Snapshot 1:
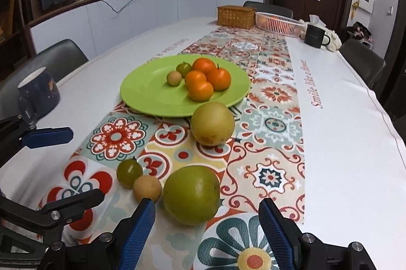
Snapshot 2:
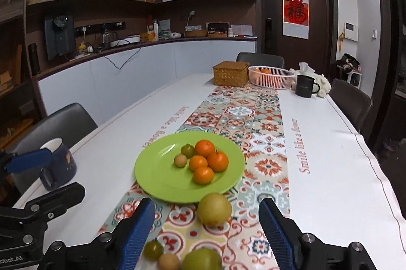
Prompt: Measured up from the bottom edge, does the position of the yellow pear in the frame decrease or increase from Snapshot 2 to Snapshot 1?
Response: increase

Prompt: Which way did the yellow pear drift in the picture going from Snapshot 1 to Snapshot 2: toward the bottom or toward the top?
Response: toward the bottom

